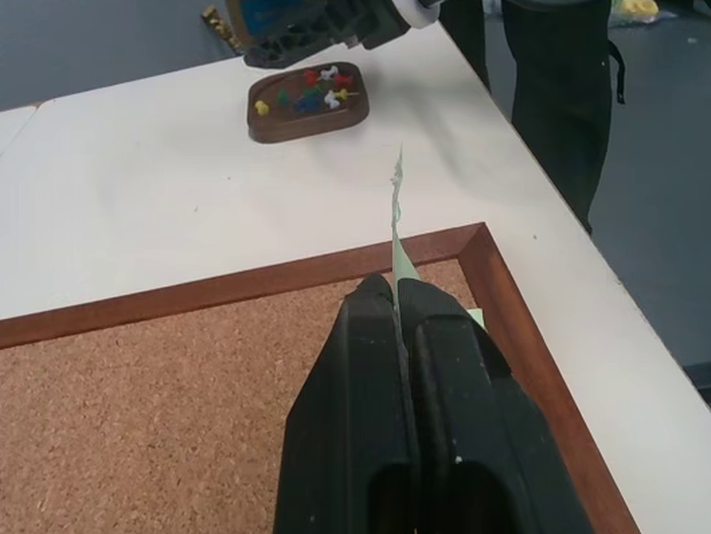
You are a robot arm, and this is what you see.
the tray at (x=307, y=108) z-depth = 37.1 cm
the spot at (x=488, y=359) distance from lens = 7.1 cm
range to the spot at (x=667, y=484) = 16.3 cm
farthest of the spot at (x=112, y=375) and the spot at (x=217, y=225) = the spot at (x=217, y=225)
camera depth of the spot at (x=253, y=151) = 36.6 cm
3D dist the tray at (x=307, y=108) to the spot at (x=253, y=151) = 4.9 cm
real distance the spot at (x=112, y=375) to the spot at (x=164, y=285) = 6.3 cm
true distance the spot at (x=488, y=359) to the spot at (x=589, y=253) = 19.5 cm
